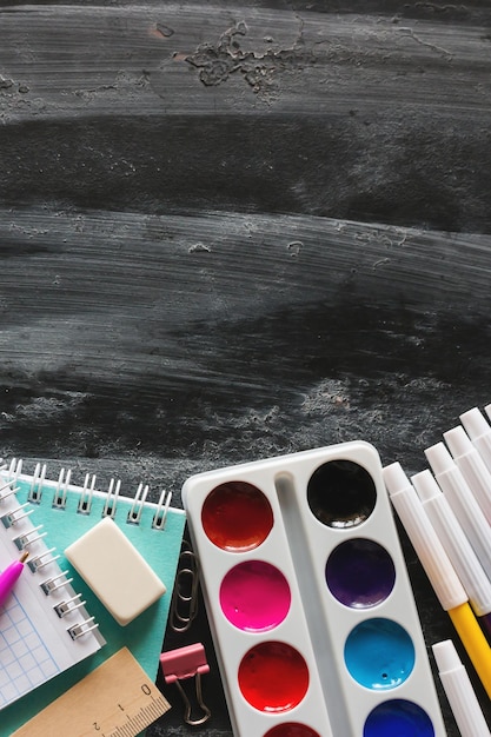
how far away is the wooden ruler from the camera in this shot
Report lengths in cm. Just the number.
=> 38.8
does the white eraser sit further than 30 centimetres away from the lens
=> yes
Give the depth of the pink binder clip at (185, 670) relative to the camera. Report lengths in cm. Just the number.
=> 39.3
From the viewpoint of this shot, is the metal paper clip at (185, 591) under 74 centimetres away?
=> yes
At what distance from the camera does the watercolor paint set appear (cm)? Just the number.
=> 38.8
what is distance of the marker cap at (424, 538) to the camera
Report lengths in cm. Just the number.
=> 39.2
